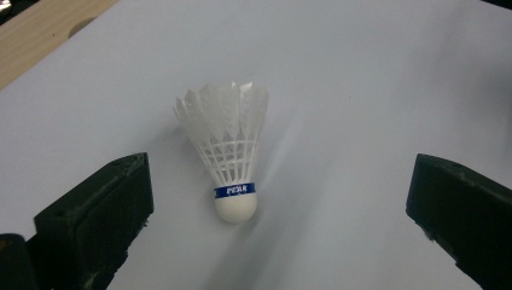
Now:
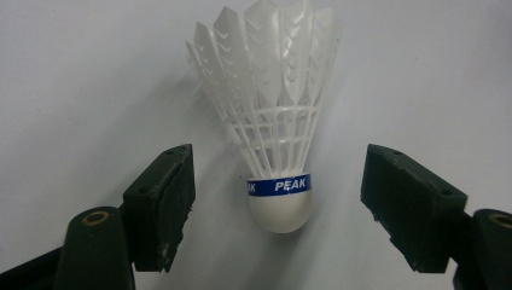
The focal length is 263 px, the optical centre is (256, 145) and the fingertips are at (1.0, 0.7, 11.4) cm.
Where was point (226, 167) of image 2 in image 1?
[205, 183]
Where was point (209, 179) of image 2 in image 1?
[192, 191]
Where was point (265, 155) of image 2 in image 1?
[221, 172]
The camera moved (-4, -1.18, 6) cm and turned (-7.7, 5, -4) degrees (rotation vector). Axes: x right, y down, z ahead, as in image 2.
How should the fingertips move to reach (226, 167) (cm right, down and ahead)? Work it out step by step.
Same point in image 1: (205, 183)
Lens distortion: small
With the camera's turn undone = (205, 183) rotated by (7.7, -5, 4) degrees = (180, 143)
Disparity in x = 180 − 226 = -46 px
Pixels from centre = 180 − 256 = -76 px
Depth = (focal length × move right − pixels from centre × move ahead) ÷ disparity = (263 × (-4) − (-76) × 6) ÷ (-46) = (-1052 − (-456)) ÷ (-46) = -596 ÷ (-46) = 13.0 cm
Right of the camera = (x − centre x) × depth ÷ focal length = (226 − 256) × 13.0 ÷ 263 = -1.5 cm
Down from the camera = (y − centre y) × depth ÷ focal length = (167 − 145) × 13.0 ÷ 263 = 1.1 cm
Offset = (right, down, depth) − fingertips = (-1.5, 1.1, 13.0) − (1.0, 0.7, 11.4) = (-2.5, 0.4, 1.6) cm
Is that point where the fingertips would close? maybe
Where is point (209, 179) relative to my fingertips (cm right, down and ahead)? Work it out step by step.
Same point in image 1: (192, 191)
Lens distortion: small
With the camera's turn undone = (192, 191) rotated by (7.7, -5, 4) degrees = (166, 151)
Disparity in x = 166 − 209 = -43 px
Pixels from centre = 166 − 256 = -90 px
Depth = (focal length × move right − pixels from centre × move ahead) ÷ disparity = (263 × (-4) − (-90) × 6) ÷ (-43) = (-1052 − (-540)) ÷ (-43) = -512 ÷ (-43) = 11.9 cm
Right of the camera = (x − centre x) × depth ÷ focal length = (209 − 256) × 11.9 ÷ 263 = -2.1 cm
Down from the camera = (y − centre y) × depth ÷ focal length = (179 − 145) × 11.9 ÷ 263 = 1.5 cm
Offset = (right, down, depth) − fingertips = (-2.1, 1.5, 11.9) − (1.0, 0.7, 11.4) = (-3.1, 0.8, 0.5) cm
Is that point where the fingertips would close? maybe
